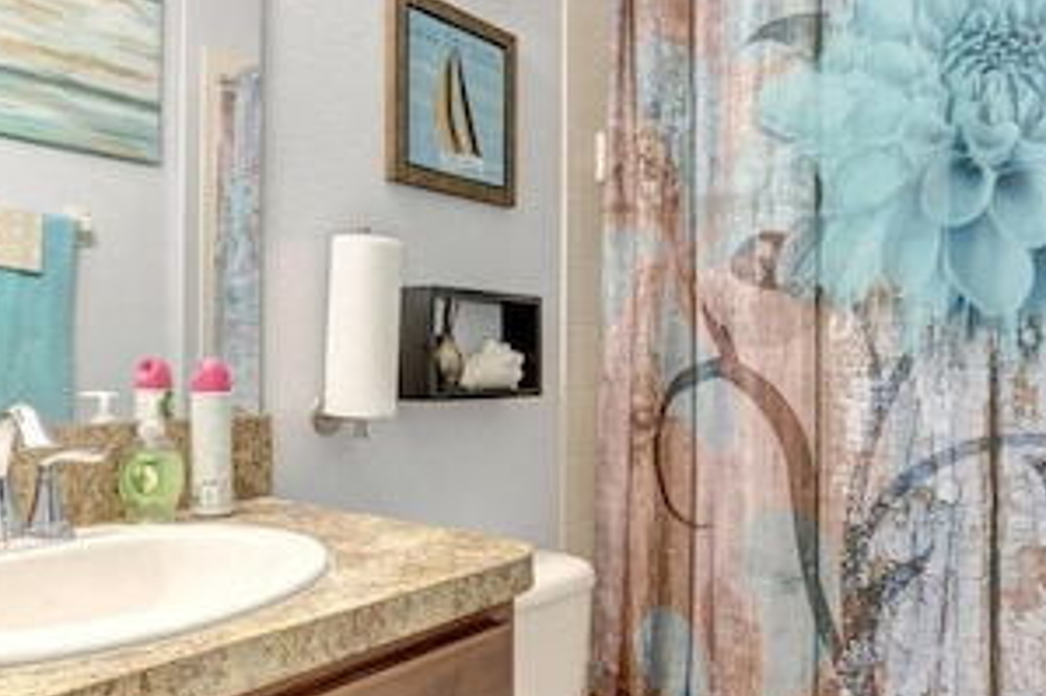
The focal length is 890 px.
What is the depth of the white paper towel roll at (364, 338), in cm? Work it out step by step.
Edge pixels: (369, 232), (358, 422)
True size ≈ 28.4 cm
Size in pixels = sqrt((369 - 358)^2 + (422 - 232)^2) = 190 px
Distance from the camera = focal length * true size / size in pixels = 890 * 28.4 / 190 = 133.0 cm
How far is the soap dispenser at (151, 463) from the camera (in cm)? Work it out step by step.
Edge pixels: (151, 417), (151, 521)
True size ≈ 12.7 cm
Size in pixels = 521 - 417 = 104 px
Distance from the camera = focal length * true size / size in pixels = 890 * 12.7 / 104 = 108.7 cm
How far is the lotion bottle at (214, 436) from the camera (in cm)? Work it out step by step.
Edge pixels: (211, 356), (211, 516)
True size ≈ 20.7 cm
Size in pixels = 516 - 356 = 160 px
Distance from the camera = focal length * true size / size in pixels = 890 * 20.7 / 160 = 115.1 cm
